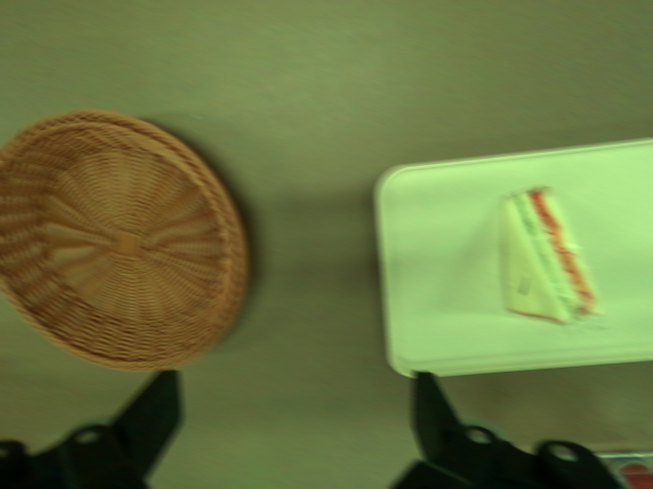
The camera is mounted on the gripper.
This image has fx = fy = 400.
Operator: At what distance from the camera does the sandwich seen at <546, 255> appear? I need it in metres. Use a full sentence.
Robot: The estimated depth of the sandwich seen at <546, 255> from the camera is 0.388 m.
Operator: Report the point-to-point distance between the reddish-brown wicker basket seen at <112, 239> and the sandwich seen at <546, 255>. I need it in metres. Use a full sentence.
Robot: The distance separating the reddish-brown wicker basket seen at <112, 239> and the sandwich seen at <546, 255> is roughly 0.474 m.
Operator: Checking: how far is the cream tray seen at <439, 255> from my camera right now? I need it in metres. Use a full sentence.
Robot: The camera depth at the cream tray seen at <439, 255> is 0.458 m.
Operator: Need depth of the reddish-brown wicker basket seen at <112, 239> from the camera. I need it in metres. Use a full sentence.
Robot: The photo places the reddish-brown wicker basket seen at <112, 239> at a depth of 0.461 m.
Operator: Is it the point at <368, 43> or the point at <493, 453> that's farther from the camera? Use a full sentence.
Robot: Of the two, the point at <368, 43> and the point at <493, 453>, the farther is the point at <368, 43>.
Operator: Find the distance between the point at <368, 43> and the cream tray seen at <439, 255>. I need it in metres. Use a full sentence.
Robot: The point at <368, 43> and the cream tray seen at <439, 255> sit about 0.240 m from each other.
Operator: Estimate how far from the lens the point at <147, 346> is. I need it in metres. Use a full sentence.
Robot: The camera depth at the point at <147, 346> is 0.476 m.
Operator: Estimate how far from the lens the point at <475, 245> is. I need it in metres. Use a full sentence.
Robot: The point at <475, 245> sits 0.452 m from the camera.
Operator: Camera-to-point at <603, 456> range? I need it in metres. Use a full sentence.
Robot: The camera depth at the point at <603, 456> is 0.528 m.
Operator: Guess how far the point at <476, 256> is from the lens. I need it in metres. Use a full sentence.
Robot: The depth of the point at <476, 256> is 0.456 m.
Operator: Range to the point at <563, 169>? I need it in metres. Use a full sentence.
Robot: The point at <563, 169> sits 0.422 m from the camera.
